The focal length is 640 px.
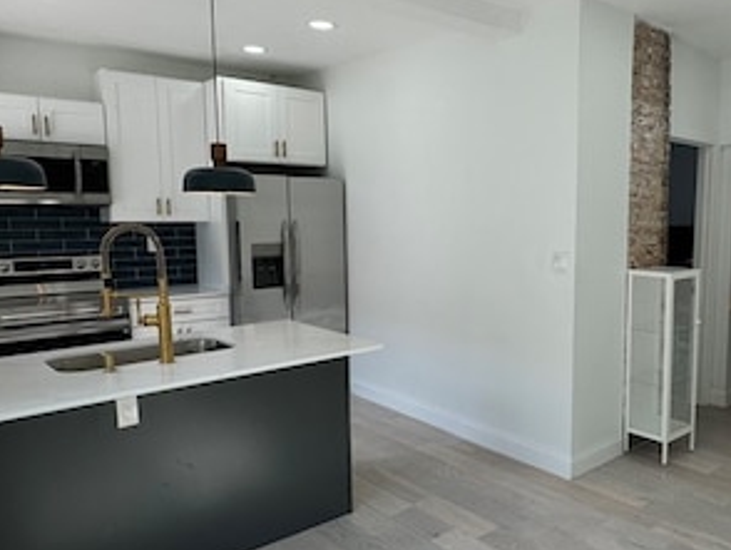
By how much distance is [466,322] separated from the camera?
166 inches

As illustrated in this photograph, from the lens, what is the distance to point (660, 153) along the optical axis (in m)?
3.91

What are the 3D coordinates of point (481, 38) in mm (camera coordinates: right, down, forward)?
(729, -1423, 3836)

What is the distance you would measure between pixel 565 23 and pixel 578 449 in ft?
7.79

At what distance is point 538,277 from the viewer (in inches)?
144

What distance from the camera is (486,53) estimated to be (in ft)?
12.8

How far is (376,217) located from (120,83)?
1946 mm

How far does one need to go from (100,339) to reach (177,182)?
4.05 ft

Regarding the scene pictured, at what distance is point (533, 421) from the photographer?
375cm

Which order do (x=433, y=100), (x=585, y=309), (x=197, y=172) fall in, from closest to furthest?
(x=197, y=172)
(x=585, y=309)
(x=433, y=100)

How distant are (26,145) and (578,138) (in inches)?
134

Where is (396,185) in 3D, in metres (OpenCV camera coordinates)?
(0.28, -0.65, 4.77)

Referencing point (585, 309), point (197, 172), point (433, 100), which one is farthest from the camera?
point (433, 100)

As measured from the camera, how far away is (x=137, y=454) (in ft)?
9.06

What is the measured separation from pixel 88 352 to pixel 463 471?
6.65 ft

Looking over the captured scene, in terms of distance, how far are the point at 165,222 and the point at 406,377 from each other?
2.15 meters

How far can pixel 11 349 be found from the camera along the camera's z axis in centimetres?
454

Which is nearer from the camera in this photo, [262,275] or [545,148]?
[545,148]

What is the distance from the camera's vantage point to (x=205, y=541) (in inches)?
115

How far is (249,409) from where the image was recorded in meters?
3.01

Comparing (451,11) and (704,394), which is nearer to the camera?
(451,11)

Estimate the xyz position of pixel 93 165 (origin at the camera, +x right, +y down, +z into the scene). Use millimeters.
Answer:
(-1742, -733, 4821)
